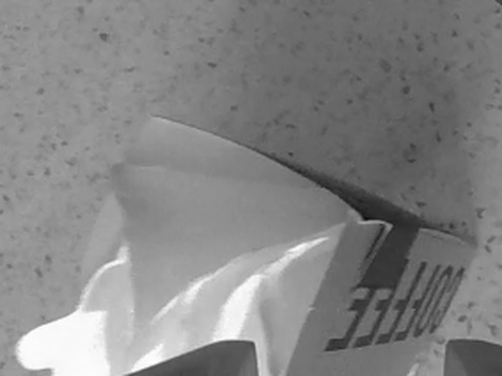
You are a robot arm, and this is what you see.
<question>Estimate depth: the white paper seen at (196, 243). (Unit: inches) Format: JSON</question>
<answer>{"estimate_in": 5.3}</answer>
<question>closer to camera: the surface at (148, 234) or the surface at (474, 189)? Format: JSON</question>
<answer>{"estimate": "surface at (148, 234)"}</answer>
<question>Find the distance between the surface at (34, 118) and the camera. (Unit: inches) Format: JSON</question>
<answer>{"estimate_in": 12.4}</answer>
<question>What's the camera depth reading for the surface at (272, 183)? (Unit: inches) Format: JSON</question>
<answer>{"estimate_in": 5.4}</answer>
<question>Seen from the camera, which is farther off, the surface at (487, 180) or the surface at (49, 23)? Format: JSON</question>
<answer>{"estimate": "surface at (49, 23)"}</answer>
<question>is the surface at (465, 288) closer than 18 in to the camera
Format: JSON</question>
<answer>{"estimate": true}</answer>
